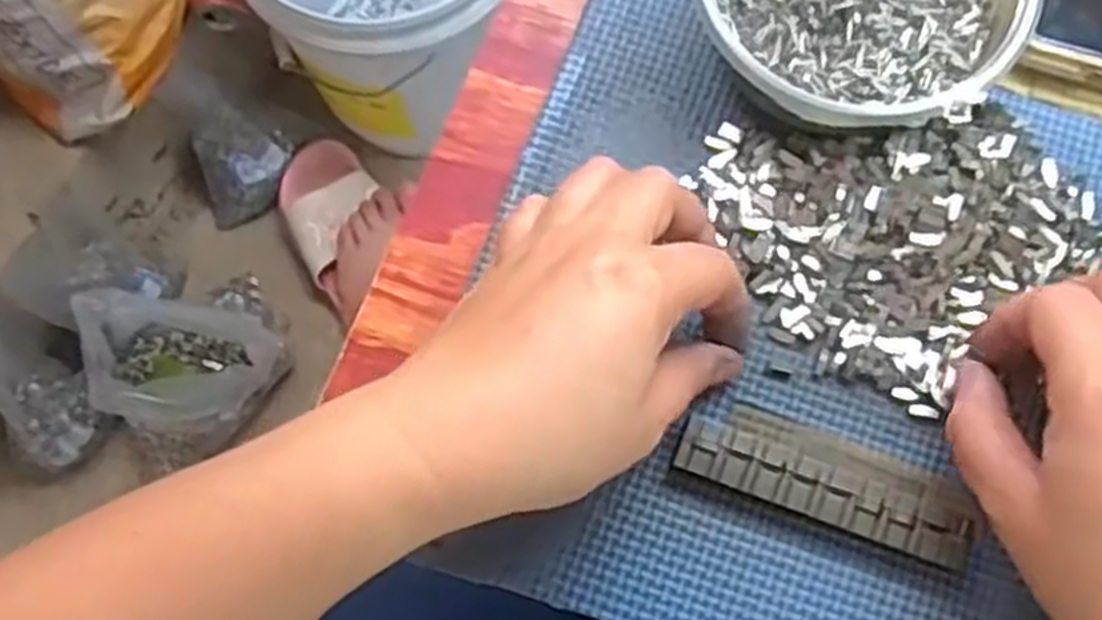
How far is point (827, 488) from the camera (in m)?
0.332
